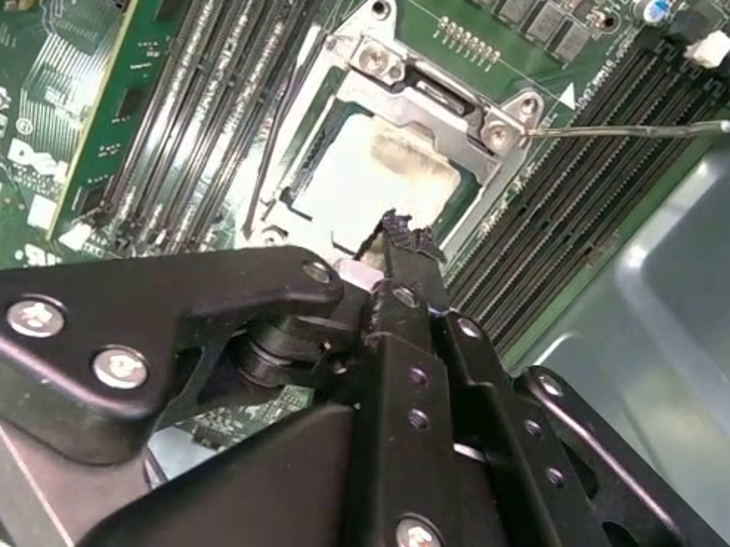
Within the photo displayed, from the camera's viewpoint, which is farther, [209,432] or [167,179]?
[209,432]

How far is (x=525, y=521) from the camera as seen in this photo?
0.250ft

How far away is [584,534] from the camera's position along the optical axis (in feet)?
0.244

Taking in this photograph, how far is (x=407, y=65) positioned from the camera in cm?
18.1

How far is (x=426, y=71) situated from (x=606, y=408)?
0.122 meters

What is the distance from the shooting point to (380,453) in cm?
7.2

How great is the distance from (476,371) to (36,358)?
0.074m

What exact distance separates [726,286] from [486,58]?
100mm

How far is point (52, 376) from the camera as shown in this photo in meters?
0.063

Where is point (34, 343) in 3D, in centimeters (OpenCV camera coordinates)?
(-3.7, 0.8, 6.5)

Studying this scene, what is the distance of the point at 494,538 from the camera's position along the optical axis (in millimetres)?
77

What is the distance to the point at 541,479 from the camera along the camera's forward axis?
0.081 m

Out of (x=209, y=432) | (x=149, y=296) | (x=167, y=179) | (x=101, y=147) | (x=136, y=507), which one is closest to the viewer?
(x=136, y=507)

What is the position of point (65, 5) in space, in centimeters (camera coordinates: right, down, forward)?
(-8.8, -7.9, 17.2)

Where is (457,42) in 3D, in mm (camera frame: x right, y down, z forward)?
(28, -70, 180)

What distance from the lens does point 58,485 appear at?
0.205ft

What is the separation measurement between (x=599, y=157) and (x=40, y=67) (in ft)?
0.595

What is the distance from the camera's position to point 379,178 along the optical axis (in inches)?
7.62

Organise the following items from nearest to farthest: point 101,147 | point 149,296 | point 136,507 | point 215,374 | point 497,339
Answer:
point 136,507 → point 149,296 → point 215,374 → point 101,147 → point 497,339

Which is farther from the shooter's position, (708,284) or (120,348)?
(708,284)

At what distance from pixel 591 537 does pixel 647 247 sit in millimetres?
161

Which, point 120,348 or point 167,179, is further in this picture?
point 167,179
